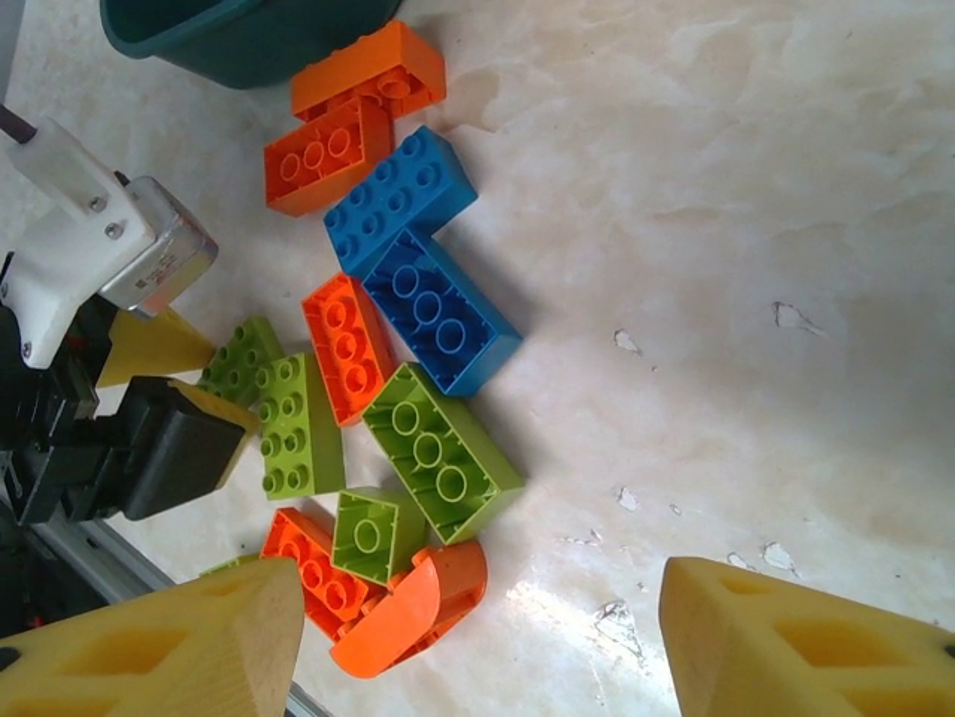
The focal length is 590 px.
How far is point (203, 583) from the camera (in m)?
0.081
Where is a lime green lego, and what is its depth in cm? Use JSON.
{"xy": [449, 463], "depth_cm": 21.8}
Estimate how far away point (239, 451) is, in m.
0.266
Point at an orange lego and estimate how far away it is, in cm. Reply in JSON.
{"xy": [393, 67], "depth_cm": 23.3}
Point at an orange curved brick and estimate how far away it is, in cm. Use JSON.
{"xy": [445, 586], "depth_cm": 20.3}
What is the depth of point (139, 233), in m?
0.201
